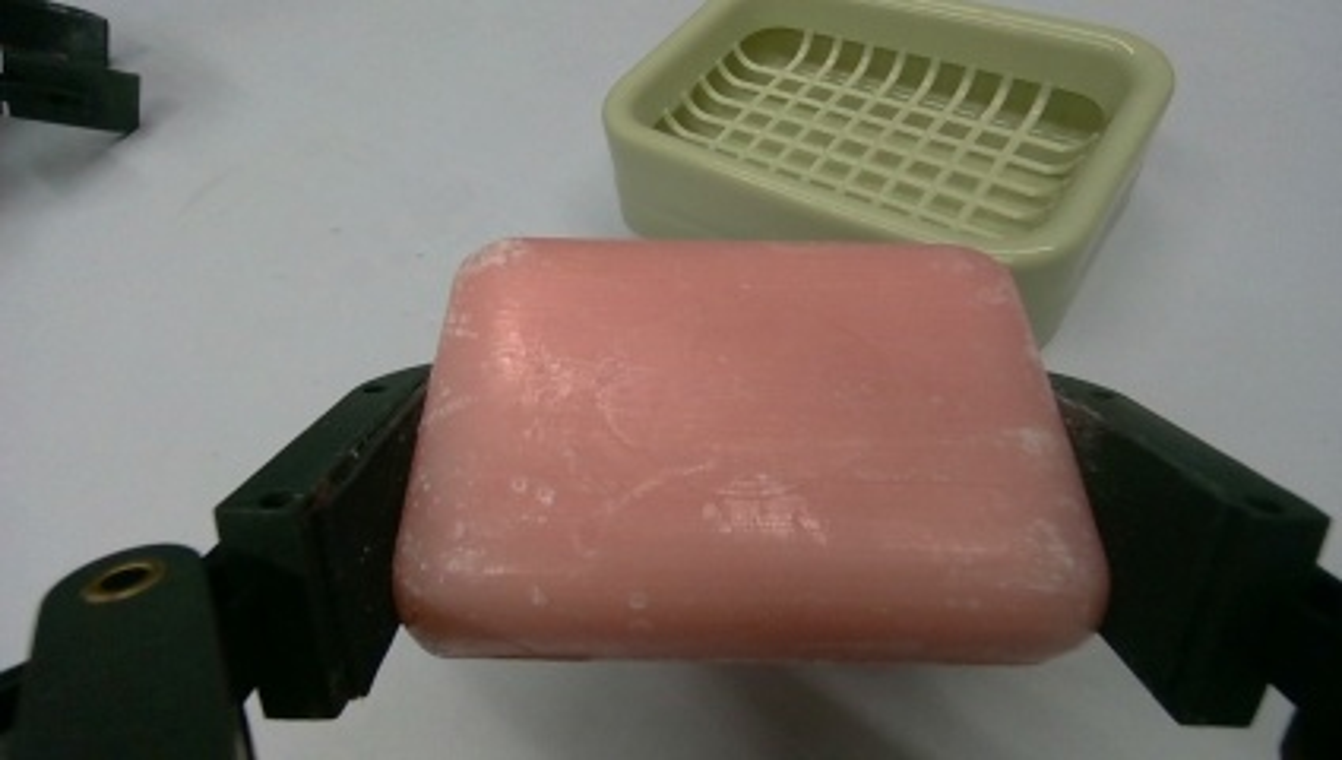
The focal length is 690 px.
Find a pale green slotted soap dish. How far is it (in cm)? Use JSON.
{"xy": [821, 118], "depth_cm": 19.4}
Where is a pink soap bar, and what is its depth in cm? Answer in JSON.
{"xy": [748, 467], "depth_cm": 7.0}
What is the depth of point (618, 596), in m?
0.064
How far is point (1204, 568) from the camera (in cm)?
6.4
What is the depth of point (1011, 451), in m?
0.071
